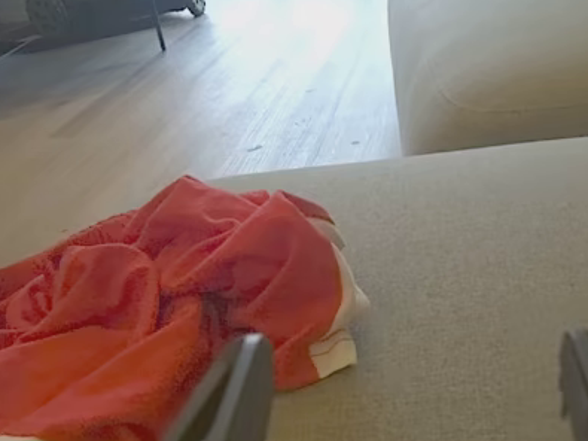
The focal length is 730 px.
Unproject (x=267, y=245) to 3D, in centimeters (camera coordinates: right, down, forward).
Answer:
(-1.0, 1.0, 30.4)

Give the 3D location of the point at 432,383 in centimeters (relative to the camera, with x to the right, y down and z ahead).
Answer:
(5.5, 6.5, 28.1)

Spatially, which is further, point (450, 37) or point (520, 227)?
point (450, 37)

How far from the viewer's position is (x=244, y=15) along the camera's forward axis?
3.02m

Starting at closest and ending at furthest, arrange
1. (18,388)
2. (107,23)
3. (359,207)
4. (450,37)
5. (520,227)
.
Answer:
(18,388), (520,227), (359,207), (450,37), (107,23)

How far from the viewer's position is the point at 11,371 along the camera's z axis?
1.005 ft

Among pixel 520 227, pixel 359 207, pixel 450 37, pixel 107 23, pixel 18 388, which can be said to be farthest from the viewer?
pixel 107 23

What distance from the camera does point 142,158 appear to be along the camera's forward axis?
1.73 m

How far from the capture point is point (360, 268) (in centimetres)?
36.9

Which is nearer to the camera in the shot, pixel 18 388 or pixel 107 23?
pixel 18 388

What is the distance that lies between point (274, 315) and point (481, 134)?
465mm

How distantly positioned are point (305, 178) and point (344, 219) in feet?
0.32

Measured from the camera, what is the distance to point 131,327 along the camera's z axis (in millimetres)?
322

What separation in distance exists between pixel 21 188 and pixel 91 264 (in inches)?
56.47

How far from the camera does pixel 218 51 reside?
2.57 metres

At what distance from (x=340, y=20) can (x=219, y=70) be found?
2.052ft

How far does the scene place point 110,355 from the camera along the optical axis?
311mm

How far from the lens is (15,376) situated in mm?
305

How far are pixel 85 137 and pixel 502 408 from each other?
1.78 meters

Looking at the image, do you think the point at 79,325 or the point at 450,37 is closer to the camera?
the point at 79,325

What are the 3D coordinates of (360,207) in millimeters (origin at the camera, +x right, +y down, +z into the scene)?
(41, -7, 441)

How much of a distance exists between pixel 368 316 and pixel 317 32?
2396 millimetres

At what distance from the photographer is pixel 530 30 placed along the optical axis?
83.4 cm
